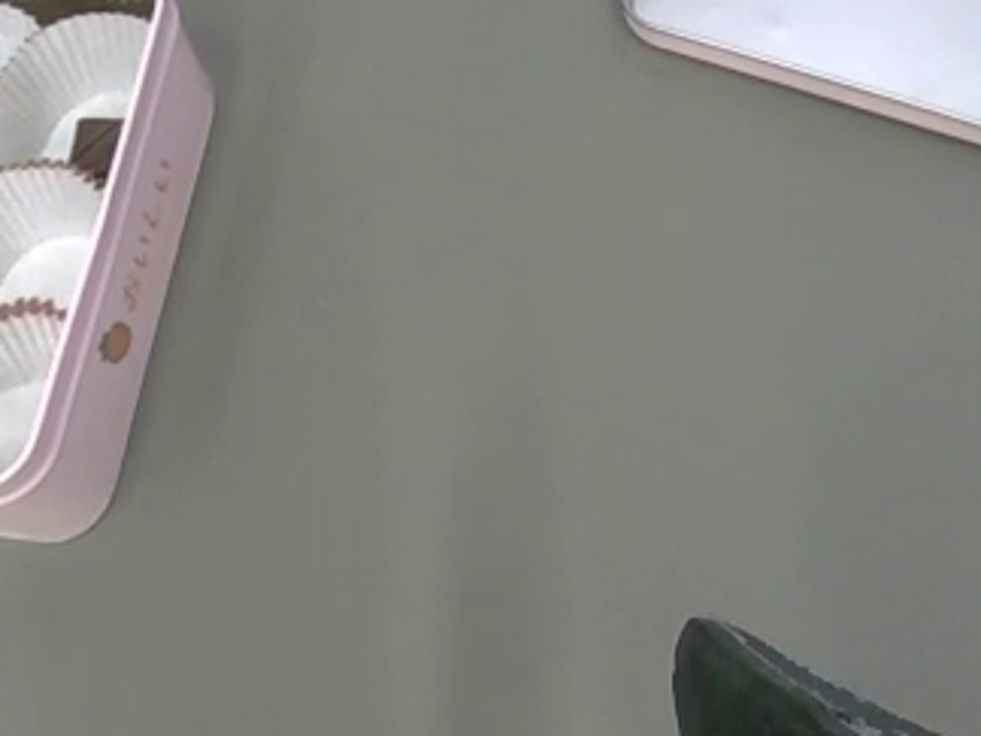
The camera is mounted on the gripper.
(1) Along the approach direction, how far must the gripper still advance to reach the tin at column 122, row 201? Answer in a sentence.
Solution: For the fingertips to be even with the tin at column 122, row 201, the arm must advance 0.215 m.
